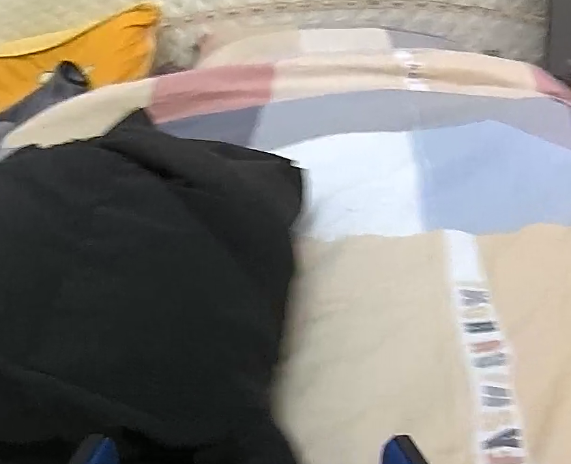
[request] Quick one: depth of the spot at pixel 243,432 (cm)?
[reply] 14.0 cm
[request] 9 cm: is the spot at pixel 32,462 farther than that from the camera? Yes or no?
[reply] yes
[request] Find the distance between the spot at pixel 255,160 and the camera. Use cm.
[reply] 29.8 cm
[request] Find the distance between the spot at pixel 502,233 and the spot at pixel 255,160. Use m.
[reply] 0.200 m
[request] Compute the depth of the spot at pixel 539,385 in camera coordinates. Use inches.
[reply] 7.3 in
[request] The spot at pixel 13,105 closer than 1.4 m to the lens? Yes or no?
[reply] yes
